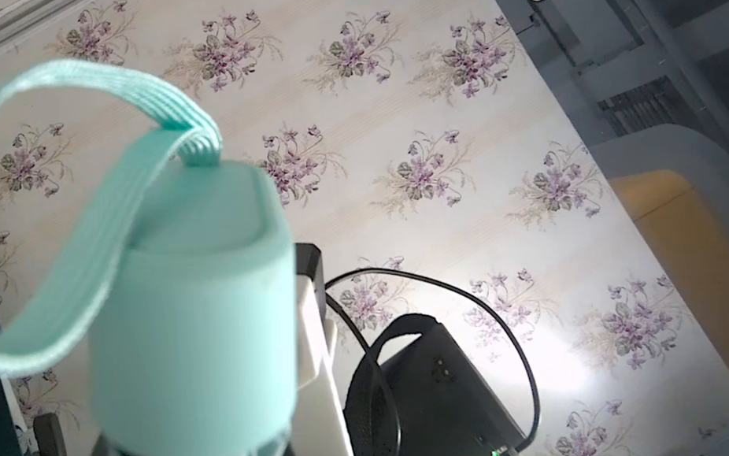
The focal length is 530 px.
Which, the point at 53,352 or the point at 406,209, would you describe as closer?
the point at 53,352

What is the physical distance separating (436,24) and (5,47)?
748mm

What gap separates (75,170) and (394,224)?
1.763 ft

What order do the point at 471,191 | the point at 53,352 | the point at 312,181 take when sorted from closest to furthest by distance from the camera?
the point at 53,352
the point at 312,181
the point at 471,191

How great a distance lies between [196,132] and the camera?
98mm

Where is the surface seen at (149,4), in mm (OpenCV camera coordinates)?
(-362, -357, 816)

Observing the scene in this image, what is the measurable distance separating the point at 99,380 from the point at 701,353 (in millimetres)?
1114

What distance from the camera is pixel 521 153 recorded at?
97.8 centimetres

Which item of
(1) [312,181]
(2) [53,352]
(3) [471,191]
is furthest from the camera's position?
(3) [471,191]

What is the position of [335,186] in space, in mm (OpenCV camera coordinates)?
(-52, -65, 905)

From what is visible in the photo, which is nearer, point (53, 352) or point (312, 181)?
point (53, 352)

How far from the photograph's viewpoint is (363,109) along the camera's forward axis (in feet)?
3.003

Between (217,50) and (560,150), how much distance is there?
58.8cm

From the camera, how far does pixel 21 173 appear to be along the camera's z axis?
0.769 m

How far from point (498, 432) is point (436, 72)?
29.07 inches

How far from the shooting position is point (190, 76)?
841mm

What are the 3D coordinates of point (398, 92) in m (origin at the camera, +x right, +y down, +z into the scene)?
(0.053, -0.216, 0.929)

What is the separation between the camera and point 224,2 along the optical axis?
0.851 metres

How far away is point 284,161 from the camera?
2.901 feet

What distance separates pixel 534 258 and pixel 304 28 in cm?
51.1

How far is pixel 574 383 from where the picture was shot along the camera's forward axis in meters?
0.994

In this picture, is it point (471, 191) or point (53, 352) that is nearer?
point (53, 352)

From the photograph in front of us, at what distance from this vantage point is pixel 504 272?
38.26 inches
